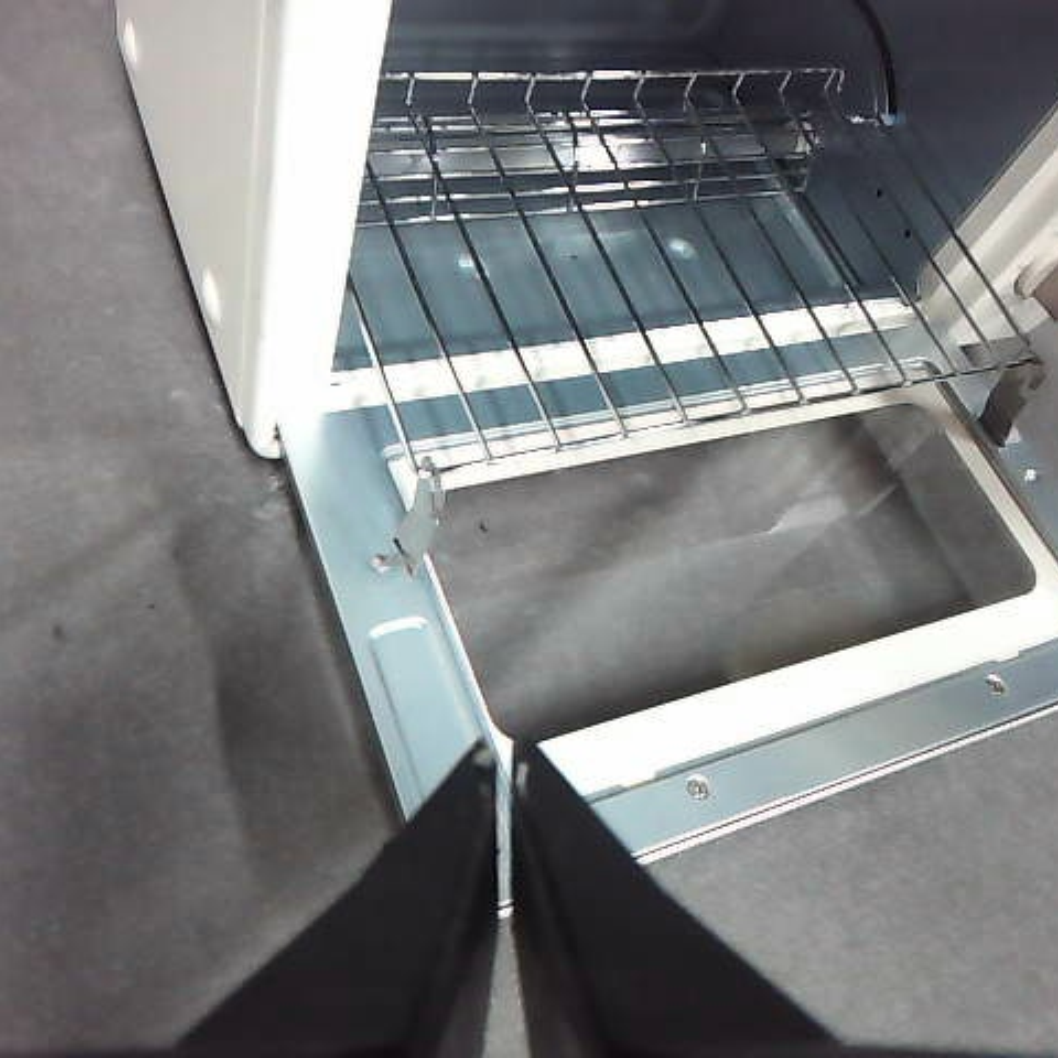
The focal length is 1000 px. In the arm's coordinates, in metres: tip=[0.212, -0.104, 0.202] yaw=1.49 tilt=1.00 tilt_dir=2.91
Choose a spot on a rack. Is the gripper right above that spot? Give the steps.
Rack: pixel (642, 265)
Spot straight below the gripper: (355, 1010)
Offset right in the image: about 0.101 m
Offset up in the image: about 0.307 m
Image right, in the arm's axes = (cos(yaw), sin(yaw)) = (cos(1.49), sin(1.49)) = (0.081, 0.997)
Image up, in the arm's axes = (-sin(yaw), cos(yaw)) = (-0.997, 0.081)
Move = offset right * image right + offset up * image up = 0.101 * (0.081, 0.997) + 0.307 * (-0.997, 0.081) = (-0.298, 0.126) m
Goal = tip + move = (0.212, -0.104) + (-0.298, 0.126) = (-0.086, 0.022) m
Length of the move = sqrt((-0.298)^2 + 0.126^2) = 0.324 m
Lined up (within 0.02 m)? 0.324 >= 0.02, so no
